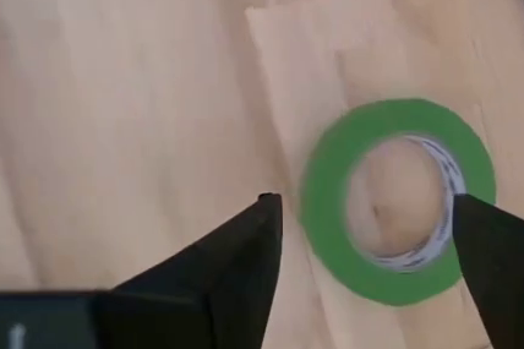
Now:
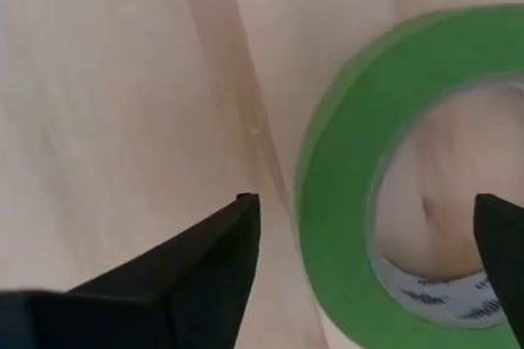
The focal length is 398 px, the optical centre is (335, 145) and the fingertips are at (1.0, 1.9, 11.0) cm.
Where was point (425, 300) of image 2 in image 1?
[383, 262]
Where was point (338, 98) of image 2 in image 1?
[323, 147]
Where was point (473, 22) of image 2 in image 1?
[386, 107]
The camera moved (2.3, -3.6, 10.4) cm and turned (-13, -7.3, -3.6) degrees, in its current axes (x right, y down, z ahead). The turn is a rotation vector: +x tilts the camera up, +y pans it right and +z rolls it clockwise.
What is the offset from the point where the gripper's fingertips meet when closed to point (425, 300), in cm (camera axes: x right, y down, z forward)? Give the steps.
In image 1: (383, 262)
Lens distortion: small
Corrected for the turn = (383, 262) rotated by (13, 7.3, 3.6) degrees = (428, 174)
Disparity in y = 174 - 300 = -126 px
Pixels from centre = 174 - 145 = 29 px
Depth = (focal length · move down - pixels from centre · move ahead) / disparity = (398 · (-3.6) - 29 · 10.4) / (-126) = (-1432.8 - 301.6) / (-126) = -1734.4 / (-126) = 13.8 cm
Right of the camera = (x - centre x) · depth / focal length = (425 - 335) · 13.8 / 398 = 3.1 cm
Down from the camera = (y - centre y) · depth / focal length = (300 - 145) · 13.8 / 398 = 5.4 cm
From the fingertips = (right, down, depth) - fingertips = (3.1, 5.4, 13.8) - (1.0, 1.9, 11.0) = (2.1, 3.5, 2.8) cm
Between the fingers? no
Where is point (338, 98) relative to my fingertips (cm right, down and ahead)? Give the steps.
In image 1: (323, 147)
Lens distortion: small
Corrected for the turn = (323, 147) rotated by (13, 7.3, 3.6) degrees = (377, 56)
Disparity in y = 56 - 98 = -42 px
Pixels from centre = 56 - 145 = -89 px
Depth = (focal length · move down - pixels from centre · move ahead) / disparity = (398 · (-3.6) - (-89) · 10.4) / (-42) = (-1432.8 - (-925.6)) / (-42) = -507.2 / (-42) = 12.1 cm
Right of the camera = (x - centre x) · depth / focal length = (338 - 335) · 12.1 / 398 = 0.1 cm
Down from the camera = (y - centre y) · depth / focal length = (98 - 145) · 12.1 / 398 = -1.4 cm
From the fingertips = (right, down, depth) - fingertips = (0.1, -1.4, 12.1) - (1.0, 1.9, 11.0) = (-0.9, -3.3, 1.1) cm
Between the fingers? no
